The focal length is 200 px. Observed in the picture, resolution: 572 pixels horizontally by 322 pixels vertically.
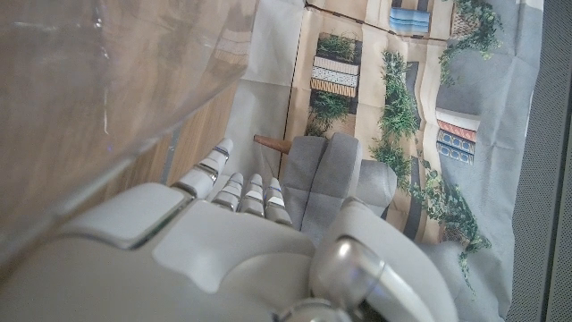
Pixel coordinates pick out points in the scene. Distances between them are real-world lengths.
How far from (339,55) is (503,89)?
1.656 feet

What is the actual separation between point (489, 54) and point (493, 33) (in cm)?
5.8

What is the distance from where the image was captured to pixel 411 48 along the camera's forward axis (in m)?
0.606

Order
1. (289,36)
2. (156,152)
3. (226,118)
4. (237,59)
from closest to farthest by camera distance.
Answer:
(156,152) → (237,59) → (226,118) → (289,36)

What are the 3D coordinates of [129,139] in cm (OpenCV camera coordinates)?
(-14.4, -2.4, 17.8)

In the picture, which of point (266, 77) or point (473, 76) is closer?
point (266, 77)

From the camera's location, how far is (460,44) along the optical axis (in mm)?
593

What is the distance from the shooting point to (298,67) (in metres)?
0.530

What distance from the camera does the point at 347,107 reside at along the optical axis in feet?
1.731

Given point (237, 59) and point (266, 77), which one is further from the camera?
point (266, 77)

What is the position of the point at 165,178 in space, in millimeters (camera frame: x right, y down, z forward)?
(-160, 12, 258)

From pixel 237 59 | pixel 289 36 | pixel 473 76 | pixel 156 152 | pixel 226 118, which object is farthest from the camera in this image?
pixel 473 76

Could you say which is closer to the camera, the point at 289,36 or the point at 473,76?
the point at 289,36

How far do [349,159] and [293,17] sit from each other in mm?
395

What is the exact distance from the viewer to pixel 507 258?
0.564 meters

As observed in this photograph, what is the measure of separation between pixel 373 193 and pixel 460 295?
354 millimetres

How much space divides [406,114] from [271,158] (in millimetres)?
386

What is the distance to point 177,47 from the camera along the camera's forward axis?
218 millimetres

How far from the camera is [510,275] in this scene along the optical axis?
56.7cm

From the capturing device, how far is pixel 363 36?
0.577m

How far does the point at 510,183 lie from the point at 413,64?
1.486 ft

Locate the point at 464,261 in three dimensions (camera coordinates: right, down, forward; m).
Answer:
(0.489, 0.241, 0.554)

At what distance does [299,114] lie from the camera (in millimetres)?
518
